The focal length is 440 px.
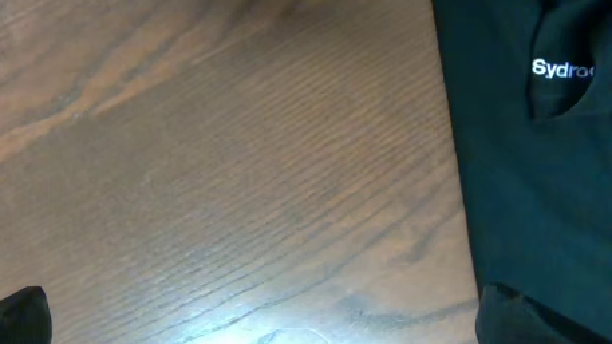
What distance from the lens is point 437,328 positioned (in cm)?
29.1

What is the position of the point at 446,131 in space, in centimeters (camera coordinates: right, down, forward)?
(9.0, -2.6, 29.1)

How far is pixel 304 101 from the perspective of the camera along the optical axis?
0.938ft

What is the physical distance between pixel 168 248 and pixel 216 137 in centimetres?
8.0

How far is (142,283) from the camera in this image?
0.280 m

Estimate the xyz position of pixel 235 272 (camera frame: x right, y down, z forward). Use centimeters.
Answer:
(-4.7, 6.6, 28.3)

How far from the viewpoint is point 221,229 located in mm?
283

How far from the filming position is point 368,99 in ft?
0.946

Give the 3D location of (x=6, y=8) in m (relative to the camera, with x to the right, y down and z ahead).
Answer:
(-0.207, -0.113, 0.275)

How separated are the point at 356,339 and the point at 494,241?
0.352ft

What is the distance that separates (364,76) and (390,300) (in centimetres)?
14.6

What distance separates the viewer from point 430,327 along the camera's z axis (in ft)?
0.953

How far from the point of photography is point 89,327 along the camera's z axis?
278 mm

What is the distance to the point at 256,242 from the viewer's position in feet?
0.933

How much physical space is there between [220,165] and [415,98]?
0.442 feet

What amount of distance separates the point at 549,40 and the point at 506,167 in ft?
0.265

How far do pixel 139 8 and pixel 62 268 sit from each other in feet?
0.601

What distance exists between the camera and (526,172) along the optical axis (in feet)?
0.940
